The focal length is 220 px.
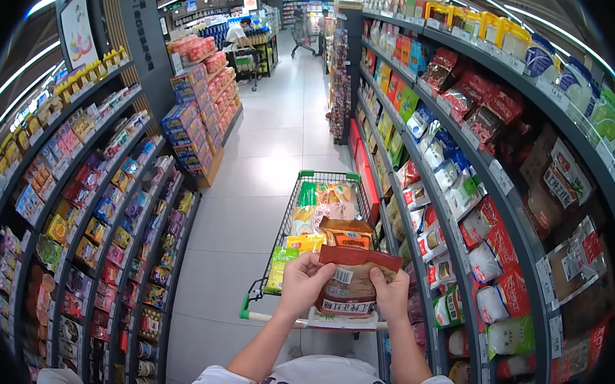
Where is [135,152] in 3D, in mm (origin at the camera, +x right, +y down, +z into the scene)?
(-1268, -308, 1223)

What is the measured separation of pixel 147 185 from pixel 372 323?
1740mm

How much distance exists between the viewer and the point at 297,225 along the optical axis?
1008 mm

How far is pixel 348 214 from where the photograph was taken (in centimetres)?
103.8

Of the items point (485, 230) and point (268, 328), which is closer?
point (268, 328)

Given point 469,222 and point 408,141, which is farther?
point 408,141

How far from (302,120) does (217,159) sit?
53.88 inches

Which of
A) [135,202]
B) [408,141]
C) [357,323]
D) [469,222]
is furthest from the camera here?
[135,202]

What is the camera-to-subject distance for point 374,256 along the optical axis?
342 mm

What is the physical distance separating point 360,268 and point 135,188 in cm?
152.6

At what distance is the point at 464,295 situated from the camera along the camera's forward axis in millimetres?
496

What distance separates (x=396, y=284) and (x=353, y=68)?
2.08 meters

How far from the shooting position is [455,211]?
627 millimetres

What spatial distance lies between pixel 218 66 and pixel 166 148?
1.37 meters

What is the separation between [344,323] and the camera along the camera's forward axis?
0.40 meters

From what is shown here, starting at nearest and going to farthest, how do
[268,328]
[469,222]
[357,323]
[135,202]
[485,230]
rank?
[268,328] → [357,323] → [485,230] → [469,222] → [135,202]

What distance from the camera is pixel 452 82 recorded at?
64.3 centimetres

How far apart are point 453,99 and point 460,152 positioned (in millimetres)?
200

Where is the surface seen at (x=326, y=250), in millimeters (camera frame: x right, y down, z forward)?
(32, 99, 360)

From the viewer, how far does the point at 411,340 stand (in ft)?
1.02

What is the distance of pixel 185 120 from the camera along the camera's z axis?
1584 mm

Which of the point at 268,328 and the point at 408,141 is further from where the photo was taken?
the point at 408,141

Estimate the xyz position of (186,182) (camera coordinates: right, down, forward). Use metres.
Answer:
(-1.177, -0.098, 1.895)
